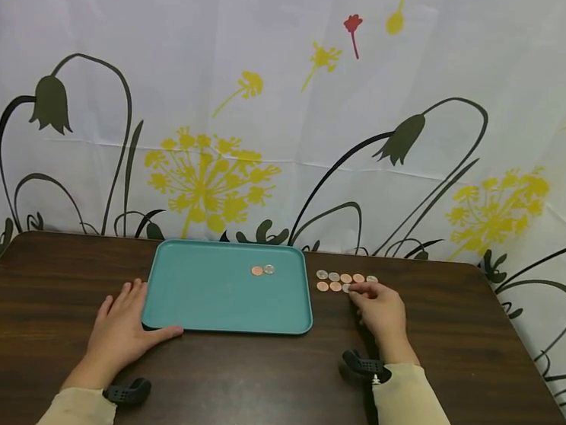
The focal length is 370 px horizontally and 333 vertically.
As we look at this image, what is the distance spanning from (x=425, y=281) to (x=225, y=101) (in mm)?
593

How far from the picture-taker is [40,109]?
1.934 ft

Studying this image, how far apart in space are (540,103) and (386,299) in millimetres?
448

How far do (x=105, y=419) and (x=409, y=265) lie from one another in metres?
0.677

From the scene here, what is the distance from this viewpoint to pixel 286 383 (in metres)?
0.599

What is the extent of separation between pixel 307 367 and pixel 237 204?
13.98 inches

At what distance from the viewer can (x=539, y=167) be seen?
762 millimetres

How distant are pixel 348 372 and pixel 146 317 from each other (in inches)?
13.84

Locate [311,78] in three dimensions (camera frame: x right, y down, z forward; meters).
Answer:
(0.044, -0.235, 0.595)

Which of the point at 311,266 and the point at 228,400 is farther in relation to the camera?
the point at 311,266

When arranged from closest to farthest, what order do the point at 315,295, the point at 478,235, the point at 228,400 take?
the point at 228,400 < the point at 315,295 < the point at 478,235

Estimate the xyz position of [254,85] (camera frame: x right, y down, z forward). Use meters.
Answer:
(-0.047, -0.224, 0.593)

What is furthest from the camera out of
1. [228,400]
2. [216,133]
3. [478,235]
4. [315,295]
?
[478,235]

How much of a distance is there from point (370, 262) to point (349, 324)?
0.197 metres

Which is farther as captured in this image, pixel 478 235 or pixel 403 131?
pixel 478 235

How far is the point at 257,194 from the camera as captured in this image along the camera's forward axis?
2.406 feet

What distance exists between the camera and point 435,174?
0.736 m

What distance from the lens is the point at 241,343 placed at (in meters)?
0.643

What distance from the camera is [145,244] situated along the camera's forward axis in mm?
806

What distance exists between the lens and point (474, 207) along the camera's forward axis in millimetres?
771

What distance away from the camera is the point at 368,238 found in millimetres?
835

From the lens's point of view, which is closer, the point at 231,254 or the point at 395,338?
the point at 395,338

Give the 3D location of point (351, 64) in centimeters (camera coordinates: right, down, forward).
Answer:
(10.5, -25.3, 58.7)
